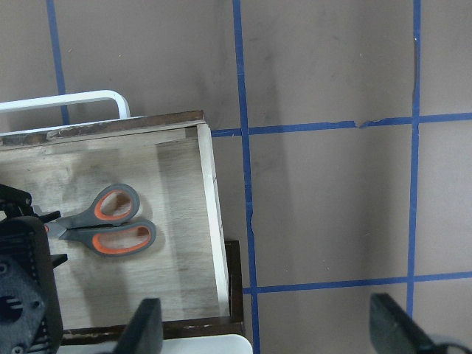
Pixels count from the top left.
Q1. Say the move that gets the fingers lined up with the drawer at (210, 207). Give it in inches.
A1. Left: 1.5 in, up: 0.5 in

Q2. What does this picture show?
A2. A pair of scissors lies in an open drawer, next to a black object, above a floor marked with a grid of lines.

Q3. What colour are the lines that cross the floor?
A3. The lines on the floor are blue.

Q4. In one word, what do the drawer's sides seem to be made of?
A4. Wood

